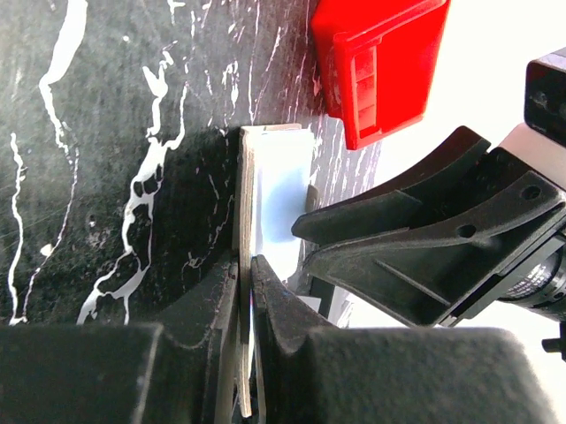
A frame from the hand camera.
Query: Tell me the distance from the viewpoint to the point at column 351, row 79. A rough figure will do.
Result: about 263 millimetres
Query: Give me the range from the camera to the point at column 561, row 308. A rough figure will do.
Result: about 250 millimetres
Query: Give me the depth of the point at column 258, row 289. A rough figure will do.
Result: about 102 millimetres
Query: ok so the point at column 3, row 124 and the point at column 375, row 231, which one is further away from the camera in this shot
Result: the point at column 375, row 231
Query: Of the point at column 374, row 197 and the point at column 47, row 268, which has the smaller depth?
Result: the point at column 47, row 268
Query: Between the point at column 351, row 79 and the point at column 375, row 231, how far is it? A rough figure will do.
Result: about 104 millimetres
